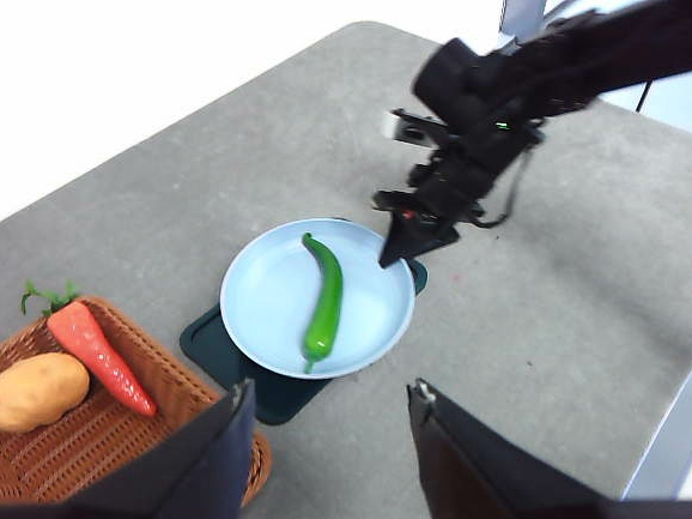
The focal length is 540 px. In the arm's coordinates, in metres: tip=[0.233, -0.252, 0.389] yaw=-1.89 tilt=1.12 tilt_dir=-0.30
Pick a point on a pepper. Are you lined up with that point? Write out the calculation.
Pepper: pixel (322, 326)
Going straight down, the gripper lands: below the picture
Offset right in the picture ~ -0.028 m
Offset up in the picture ~ 0.291 m
Picture right, in the arm's axes = (cos(yaw), sin(yaw)) = (cos(-1.89), sin(-1.89)) = (-0.314, -0.949)
Picture up, in the arm's axes = (-sin(yaw), cos(yaw)) = (0.949, -0.314)
Move = offset right * picture right + offset up * picture up = -0.028 * (-0.314, -0.949) + 0.291 * (0.949, -0.314) = (0.285, -0.065) m
Goal = tip + move = (0.233, -0.252) + (0.285, -0.065) = (0.518, -0.317) m
Distance to move = sqrt(0.285**2 + (-0.065)**2) = 0.292 m
Lined up (within 0.02 m)? 0.292 >= 0.02, so no
